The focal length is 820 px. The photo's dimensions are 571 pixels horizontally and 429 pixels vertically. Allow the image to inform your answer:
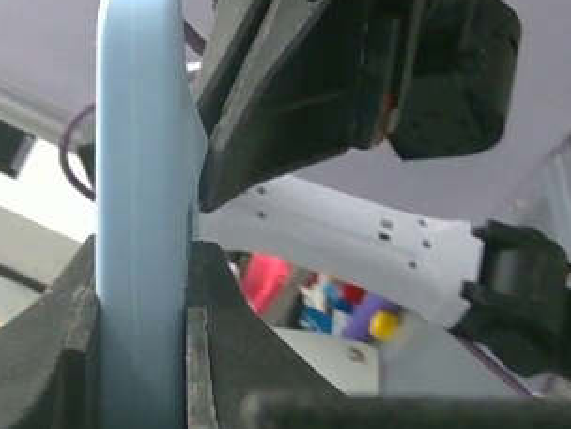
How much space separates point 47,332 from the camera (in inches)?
3.82

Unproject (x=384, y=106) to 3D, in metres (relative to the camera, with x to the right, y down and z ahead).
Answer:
(0.035, -0.040, 0.303)

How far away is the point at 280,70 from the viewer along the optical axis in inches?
10.46

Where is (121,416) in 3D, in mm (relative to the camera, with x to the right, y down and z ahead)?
(-21, 26, 105)

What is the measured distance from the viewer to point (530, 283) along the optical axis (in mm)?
576

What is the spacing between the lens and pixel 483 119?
40.3 centimetres

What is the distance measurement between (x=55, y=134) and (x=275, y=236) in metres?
0.425

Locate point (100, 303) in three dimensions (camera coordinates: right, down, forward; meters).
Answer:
(-0.025, 0.012, 0.107)

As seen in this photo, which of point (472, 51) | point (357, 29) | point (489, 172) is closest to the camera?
point (357, 29)

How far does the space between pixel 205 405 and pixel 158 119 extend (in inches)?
1.58

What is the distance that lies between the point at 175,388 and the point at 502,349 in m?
0.511

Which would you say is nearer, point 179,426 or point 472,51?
point 179,426

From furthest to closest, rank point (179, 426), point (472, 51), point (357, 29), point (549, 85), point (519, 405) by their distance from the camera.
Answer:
point (549, 85)
point (472, 51)
point (357, 29)
point (179, 426)
point (519, 405)

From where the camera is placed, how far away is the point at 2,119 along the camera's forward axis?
90.0cm

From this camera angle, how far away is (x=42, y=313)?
4.06 inches

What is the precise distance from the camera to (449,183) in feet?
3.038

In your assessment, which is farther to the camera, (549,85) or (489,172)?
(489,172)

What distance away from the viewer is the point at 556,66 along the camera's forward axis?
32.12 inches

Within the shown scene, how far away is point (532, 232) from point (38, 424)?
1.839ft

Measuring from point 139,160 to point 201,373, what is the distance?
0.030 m

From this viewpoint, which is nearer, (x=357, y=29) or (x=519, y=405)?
(x=519, y=405)

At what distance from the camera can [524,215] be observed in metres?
0.883
